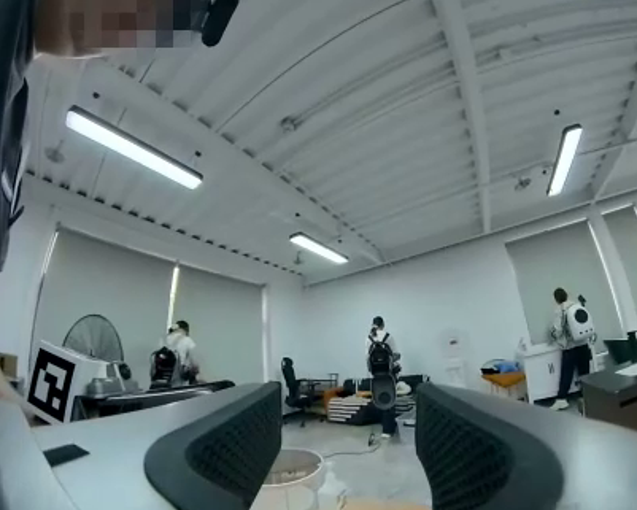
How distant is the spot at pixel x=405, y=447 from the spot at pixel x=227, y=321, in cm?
318.4 cm
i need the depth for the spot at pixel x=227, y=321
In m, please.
3.842 m
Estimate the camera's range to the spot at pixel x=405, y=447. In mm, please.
2024 mm
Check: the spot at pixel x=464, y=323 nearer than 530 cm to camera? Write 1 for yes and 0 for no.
1
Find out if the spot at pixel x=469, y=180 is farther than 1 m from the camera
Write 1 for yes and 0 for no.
1
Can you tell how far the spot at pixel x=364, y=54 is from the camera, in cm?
132.0 cm
